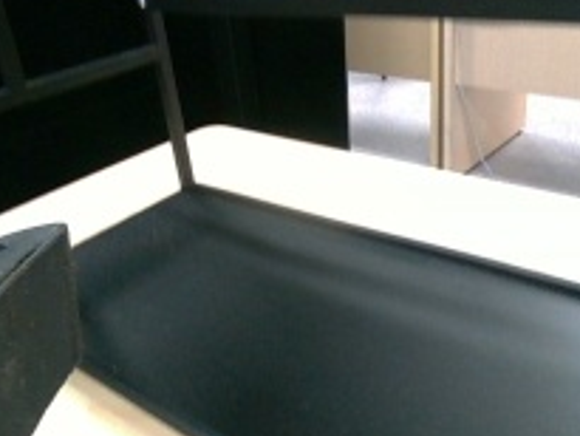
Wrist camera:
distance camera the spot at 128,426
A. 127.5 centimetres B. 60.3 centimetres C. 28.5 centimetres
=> C
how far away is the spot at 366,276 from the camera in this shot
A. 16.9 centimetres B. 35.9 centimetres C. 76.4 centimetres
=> B
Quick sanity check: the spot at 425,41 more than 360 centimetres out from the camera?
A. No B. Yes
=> A
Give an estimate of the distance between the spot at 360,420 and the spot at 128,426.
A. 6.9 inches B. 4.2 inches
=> B
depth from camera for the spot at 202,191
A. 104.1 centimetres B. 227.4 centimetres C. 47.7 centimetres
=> C
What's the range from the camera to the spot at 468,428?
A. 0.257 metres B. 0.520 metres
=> A
